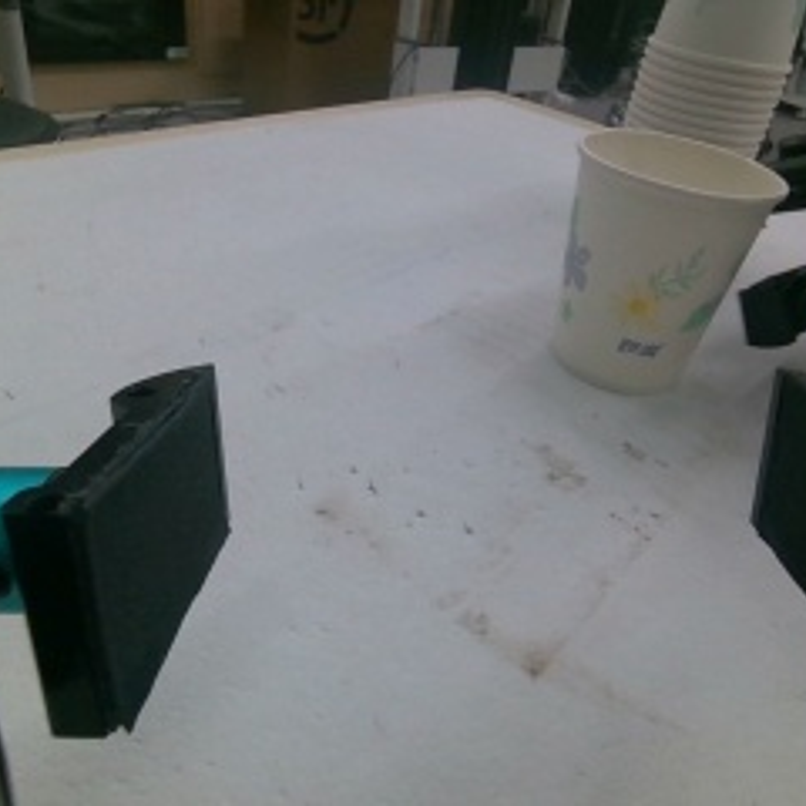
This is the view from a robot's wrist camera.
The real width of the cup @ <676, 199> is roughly 5.7 centimetres.
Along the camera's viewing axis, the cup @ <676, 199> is 22.5 centimetres out.
